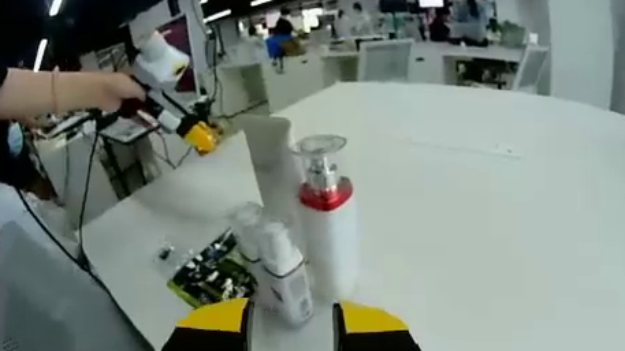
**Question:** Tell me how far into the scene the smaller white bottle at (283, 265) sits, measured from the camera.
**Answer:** 216 millimeters

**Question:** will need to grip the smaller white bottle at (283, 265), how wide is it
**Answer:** 38 millimeters

